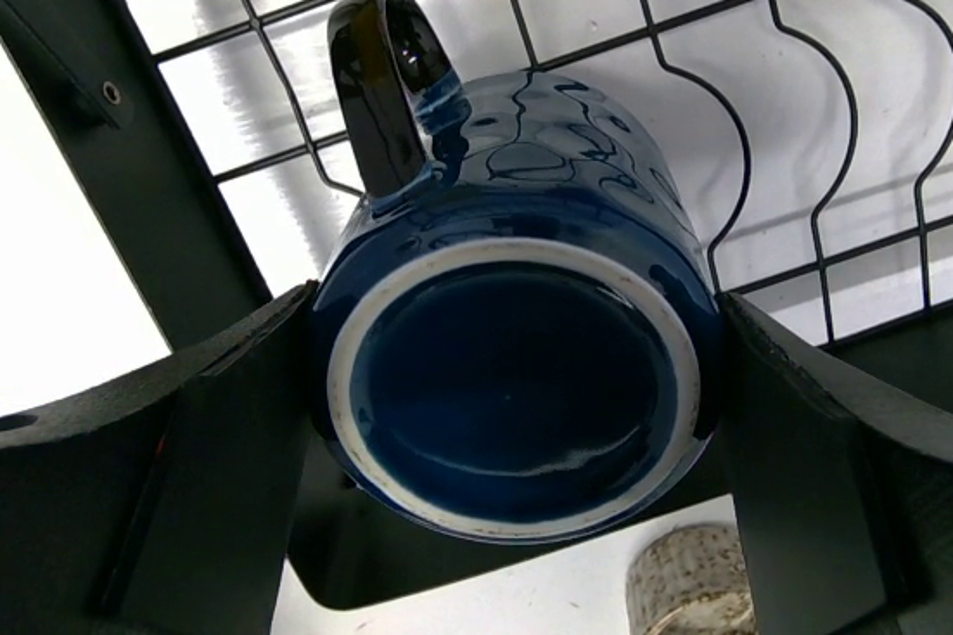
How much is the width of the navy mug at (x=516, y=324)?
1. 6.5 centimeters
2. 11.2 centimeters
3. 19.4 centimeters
1.
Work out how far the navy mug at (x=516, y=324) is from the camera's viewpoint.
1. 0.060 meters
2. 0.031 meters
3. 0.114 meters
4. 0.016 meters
3.
